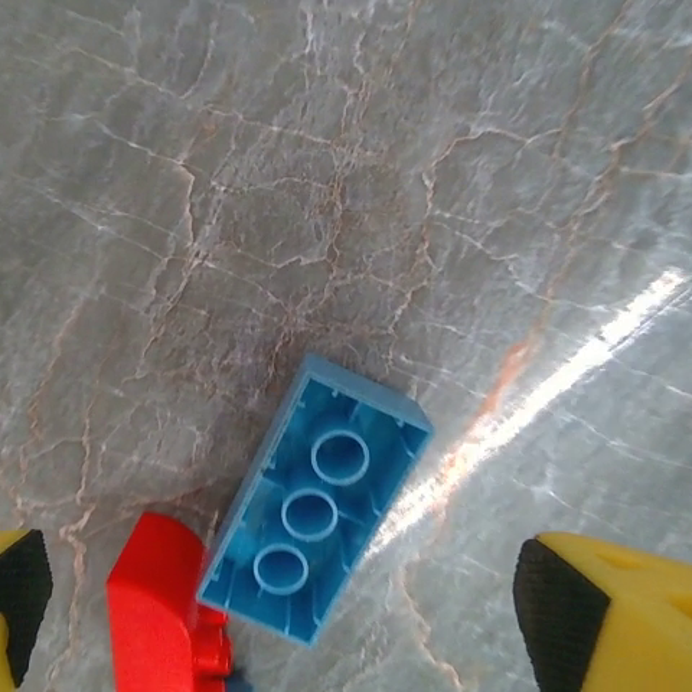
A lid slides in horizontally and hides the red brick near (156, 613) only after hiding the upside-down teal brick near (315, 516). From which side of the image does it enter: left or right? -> Right.
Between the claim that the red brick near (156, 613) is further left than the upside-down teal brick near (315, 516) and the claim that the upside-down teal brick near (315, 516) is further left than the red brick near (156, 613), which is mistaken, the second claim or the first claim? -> The second claim.
